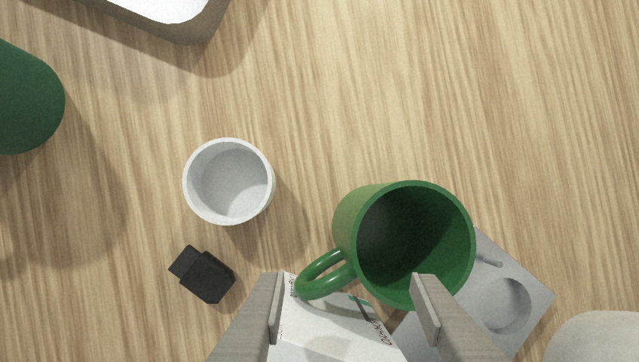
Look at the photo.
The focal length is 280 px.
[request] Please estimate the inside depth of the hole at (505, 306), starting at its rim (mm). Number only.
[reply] 10
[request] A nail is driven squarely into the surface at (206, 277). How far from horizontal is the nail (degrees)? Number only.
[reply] 90
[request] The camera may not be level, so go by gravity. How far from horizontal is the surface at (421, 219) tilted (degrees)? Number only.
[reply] 90
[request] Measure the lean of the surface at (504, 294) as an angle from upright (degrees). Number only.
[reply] 90
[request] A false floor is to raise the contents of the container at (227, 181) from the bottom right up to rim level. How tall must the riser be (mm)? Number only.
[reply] 27
